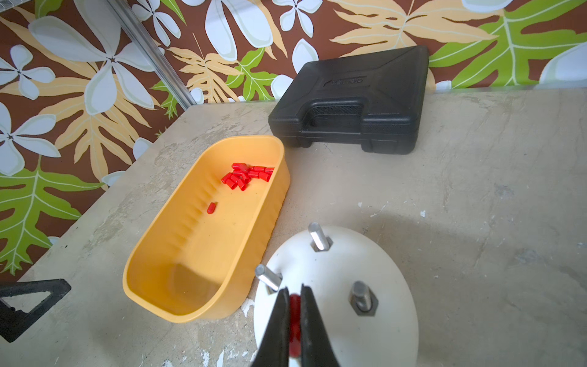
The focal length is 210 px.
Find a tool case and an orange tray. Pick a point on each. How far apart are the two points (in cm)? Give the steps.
Tool case: pixel (353, 100), depth: about 30.7 cm
Orange tray: pixel (196, 255), depth: about 31.0 cm
Offset in the image plane: about 32.0 cm
Depth offset = 31.0 - 30.7 = 0.3 cm
Distance = sqrt(offset in the image plane^2 + depth offset^2) = sqrt(32.0^2 + 0.3^2) = 32.0 cm
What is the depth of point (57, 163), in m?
0.491
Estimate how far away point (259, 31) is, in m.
0.447
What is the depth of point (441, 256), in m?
0.211
